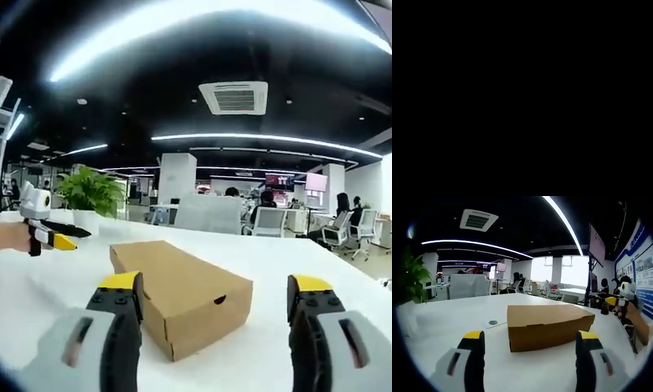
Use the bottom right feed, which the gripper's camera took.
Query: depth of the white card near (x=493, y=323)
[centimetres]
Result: Roughly 33.9 cm from the viewpoint.
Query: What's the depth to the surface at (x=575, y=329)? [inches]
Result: That's 8.9 in.
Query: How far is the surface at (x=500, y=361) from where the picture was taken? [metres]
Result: Its depth is about 0.155 m.
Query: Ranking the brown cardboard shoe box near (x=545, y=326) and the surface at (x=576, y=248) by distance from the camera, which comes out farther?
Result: It's the surface at (x=576, y=248).
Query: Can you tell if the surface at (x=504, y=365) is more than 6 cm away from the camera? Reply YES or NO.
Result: YES.
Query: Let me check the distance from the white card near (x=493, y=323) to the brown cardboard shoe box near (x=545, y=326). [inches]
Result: ~9.8 in
